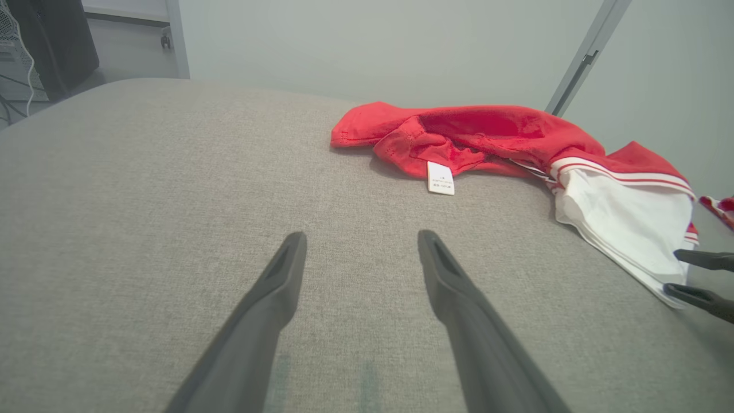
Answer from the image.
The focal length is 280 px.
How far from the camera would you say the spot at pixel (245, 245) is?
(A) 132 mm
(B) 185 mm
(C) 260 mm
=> B
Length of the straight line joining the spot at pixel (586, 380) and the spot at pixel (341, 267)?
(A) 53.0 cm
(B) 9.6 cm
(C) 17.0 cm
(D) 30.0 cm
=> C
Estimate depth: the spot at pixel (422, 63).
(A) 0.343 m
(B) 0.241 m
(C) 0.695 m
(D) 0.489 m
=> C
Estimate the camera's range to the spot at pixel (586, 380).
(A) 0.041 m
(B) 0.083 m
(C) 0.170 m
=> C
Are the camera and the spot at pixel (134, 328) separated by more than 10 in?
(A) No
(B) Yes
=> A
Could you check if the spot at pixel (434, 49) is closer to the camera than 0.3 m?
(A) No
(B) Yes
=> A
